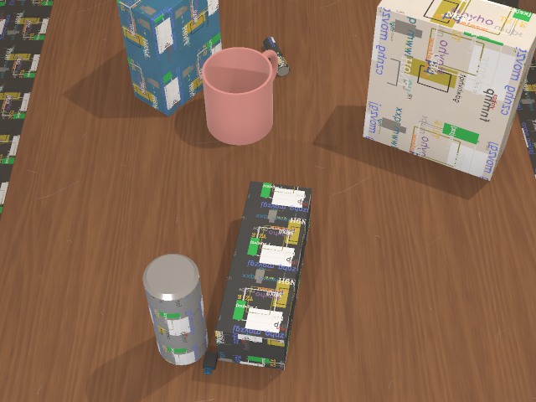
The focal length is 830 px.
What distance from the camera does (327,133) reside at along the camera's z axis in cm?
108.0

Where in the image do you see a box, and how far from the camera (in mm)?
[448, 79], 940 mm

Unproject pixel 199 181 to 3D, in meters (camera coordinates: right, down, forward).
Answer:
(-0.085, -0.024, 1.031)

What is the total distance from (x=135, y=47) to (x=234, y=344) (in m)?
0.42

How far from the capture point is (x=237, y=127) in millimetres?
1044

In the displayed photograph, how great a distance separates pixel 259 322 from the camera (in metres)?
0.83

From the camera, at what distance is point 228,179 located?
40.65 inches

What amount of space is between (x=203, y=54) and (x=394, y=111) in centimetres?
26.6

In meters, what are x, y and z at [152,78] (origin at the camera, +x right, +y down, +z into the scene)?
(-0.149, -0.157, 1.067)

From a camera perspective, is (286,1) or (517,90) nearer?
(517,90)

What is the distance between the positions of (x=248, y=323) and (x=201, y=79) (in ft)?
1.36

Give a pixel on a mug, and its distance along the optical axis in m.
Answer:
(239, 109), 1.019 m

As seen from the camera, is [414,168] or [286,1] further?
[286,1]

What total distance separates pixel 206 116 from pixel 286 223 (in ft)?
0.77

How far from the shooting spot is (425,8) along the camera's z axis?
91.0 cm

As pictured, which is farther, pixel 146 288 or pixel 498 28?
pixel 498 28

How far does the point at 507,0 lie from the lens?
2.49m

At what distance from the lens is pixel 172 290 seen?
77.2 cm

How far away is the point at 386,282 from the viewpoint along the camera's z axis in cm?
93.4
